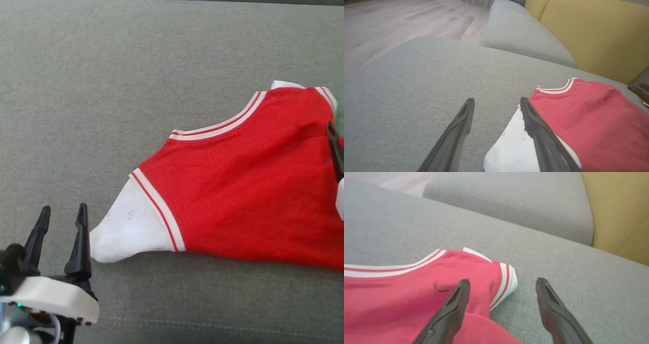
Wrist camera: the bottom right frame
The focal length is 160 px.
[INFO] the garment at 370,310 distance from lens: 13.8 centimeters
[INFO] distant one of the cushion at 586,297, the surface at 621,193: The surface at 621,193
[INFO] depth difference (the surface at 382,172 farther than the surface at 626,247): 96.6 centimeters
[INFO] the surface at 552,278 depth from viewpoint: 22.1 centimeters
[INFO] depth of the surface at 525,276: 21.6 centimeters
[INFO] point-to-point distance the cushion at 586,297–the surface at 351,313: 25.0 centimeters
